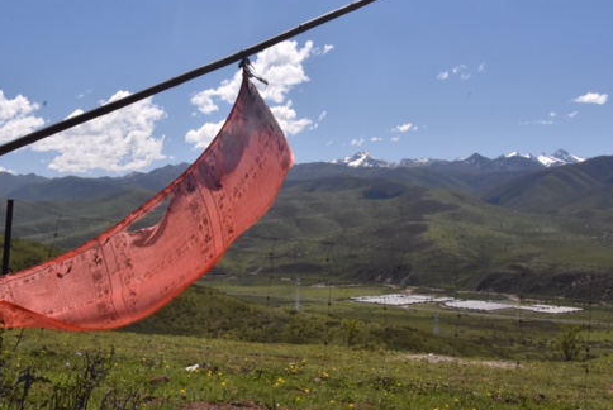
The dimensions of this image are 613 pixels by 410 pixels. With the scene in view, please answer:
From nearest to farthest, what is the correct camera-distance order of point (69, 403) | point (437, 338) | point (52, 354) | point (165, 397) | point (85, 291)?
point (85, 291), point (69, 403), point (165, 397), point (52, 354), point (437, 338)

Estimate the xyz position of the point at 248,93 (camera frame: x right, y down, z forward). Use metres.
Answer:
(-0.56, -1.09, 6.15)

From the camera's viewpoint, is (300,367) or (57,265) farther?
(300,367)

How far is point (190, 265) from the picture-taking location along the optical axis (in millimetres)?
5472

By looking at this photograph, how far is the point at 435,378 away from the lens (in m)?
17.2

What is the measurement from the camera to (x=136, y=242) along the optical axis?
5.53 m

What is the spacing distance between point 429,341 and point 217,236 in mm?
42158

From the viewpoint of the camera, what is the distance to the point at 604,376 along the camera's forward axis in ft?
74.7

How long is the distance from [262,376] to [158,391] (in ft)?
10.1

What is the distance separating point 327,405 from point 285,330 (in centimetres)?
3306

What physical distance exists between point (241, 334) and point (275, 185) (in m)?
37.4

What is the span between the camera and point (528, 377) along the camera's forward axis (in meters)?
20.4

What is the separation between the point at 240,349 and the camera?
21927 mm

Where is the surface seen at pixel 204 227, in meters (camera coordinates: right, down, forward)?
(-0.90, 0.20, 5.57)

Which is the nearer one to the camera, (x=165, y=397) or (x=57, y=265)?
(x=57, y=265)

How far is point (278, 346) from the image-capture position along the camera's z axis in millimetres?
26391

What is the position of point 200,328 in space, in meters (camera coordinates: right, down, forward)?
(-8.15, 9.50, 48.51)

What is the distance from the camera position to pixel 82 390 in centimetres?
913

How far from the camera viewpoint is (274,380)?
13.9 m

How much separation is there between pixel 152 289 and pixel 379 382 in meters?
10.6

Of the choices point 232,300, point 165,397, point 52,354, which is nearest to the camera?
point 165,397

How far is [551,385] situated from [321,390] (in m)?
9.13

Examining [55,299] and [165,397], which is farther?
[165,397]
